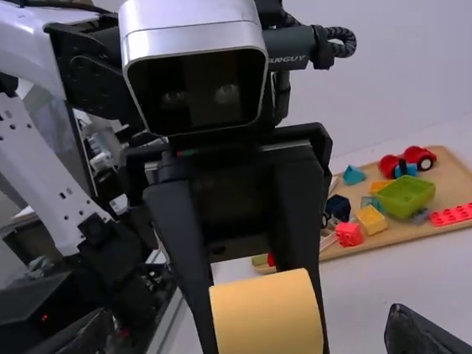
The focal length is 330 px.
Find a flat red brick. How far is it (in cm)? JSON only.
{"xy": [458, 213], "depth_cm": 45.8}
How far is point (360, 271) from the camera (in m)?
0.46
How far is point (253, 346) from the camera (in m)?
0.10
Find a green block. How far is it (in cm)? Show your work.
Pixel: (407, 197)
Edge pixels: (383, 212), (427, 181)
Size in the image = sqrt((427 - 383)^2 + (212 - 181)^2) = 54 px
True size: about 7.8 cm
Distance = focal length * true size / size in the image = 330 * 7.8 / 54 = 47.7 cm
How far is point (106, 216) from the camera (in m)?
0.43
